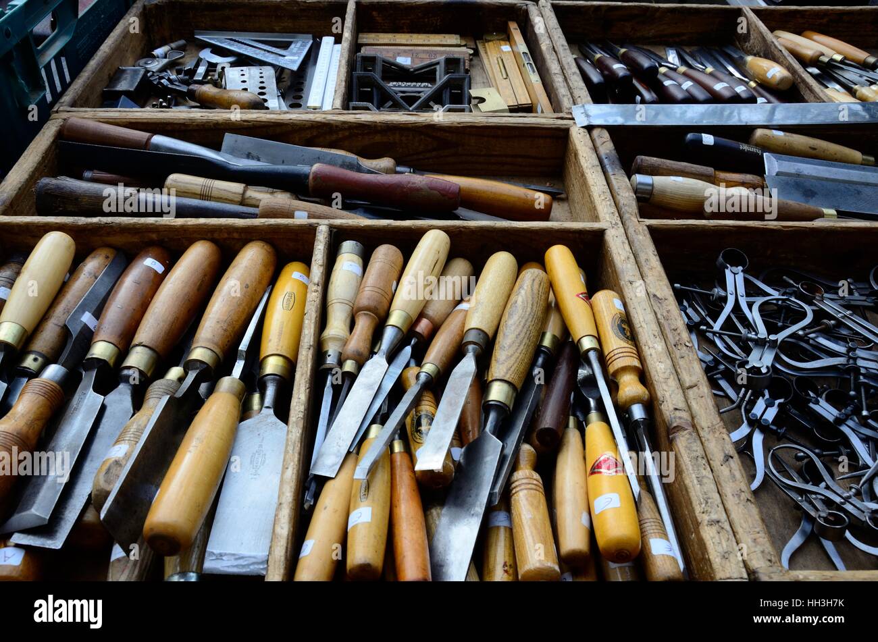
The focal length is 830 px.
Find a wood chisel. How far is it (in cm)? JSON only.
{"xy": [260, 440], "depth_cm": 58.9}
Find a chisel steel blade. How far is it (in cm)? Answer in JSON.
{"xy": [464, 507], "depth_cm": 55.1}
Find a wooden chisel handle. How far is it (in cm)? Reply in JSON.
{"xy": [196, 472], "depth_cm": 53.5}
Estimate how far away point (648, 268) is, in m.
0.718
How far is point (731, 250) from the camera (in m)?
0.786
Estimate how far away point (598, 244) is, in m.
0.765
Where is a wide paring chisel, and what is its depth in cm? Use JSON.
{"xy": [390, 343], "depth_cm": 64.9}
